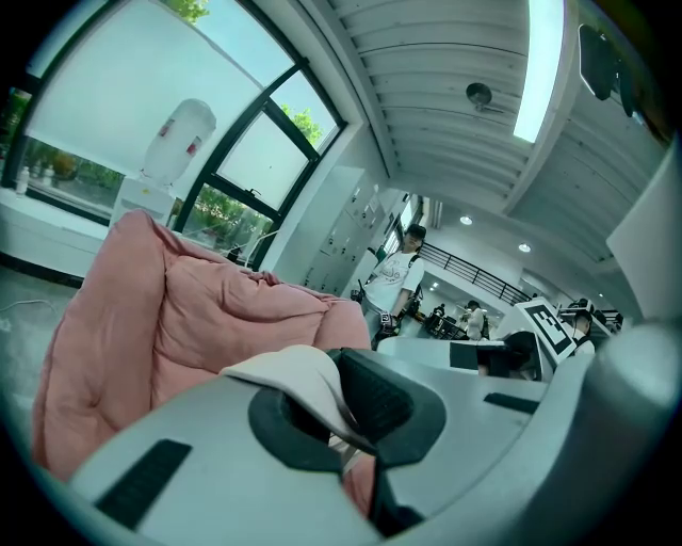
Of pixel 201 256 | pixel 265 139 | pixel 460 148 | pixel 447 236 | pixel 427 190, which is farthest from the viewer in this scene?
pixel 447 236

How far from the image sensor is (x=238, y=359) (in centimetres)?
27.7

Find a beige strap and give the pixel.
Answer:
[296, 372]

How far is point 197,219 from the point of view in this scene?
114.6cm

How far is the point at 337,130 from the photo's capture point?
1.732 meters

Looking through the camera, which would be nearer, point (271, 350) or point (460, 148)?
point (271, 350)

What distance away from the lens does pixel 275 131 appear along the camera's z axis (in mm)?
1239

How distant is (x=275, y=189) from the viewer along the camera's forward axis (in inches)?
62.74

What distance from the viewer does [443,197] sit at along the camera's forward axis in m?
2.243

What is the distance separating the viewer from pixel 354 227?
5.701 ft

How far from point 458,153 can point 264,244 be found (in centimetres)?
275.1

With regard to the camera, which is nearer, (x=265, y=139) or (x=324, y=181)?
(x=265, y=139)

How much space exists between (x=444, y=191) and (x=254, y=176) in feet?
8.808

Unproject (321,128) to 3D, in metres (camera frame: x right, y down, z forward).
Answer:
(-0.221, -1.741, 1.596)

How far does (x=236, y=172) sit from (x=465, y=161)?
2.733m

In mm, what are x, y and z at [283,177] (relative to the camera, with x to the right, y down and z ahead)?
(-611, -1030, 1592)

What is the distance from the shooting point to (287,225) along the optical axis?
1.739m

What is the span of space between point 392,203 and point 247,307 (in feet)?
11.817
